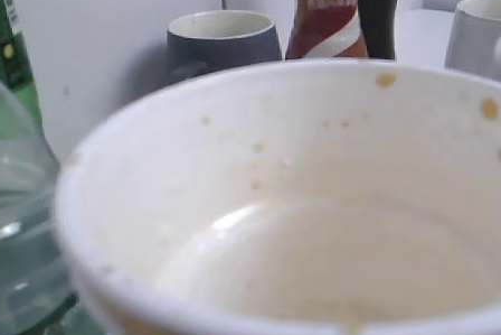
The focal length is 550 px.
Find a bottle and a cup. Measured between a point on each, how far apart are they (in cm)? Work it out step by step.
Bottle: at (325, 30), depth ≈ 29.9 cm
Cup: at (208, 42), depth ≈ 37.8 cm
Offset across the image ≈ 8.1 cm
Depth offset = 37.8 − 29.9 = 7.9 cm
Total distance = √(offset across the image² + depth offset²) = √(8.1² + 7.9²) = 11.3 cm
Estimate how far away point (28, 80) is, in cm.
27.5
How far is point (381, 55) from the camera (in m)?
0.46
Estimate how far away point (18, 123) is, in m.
0.16
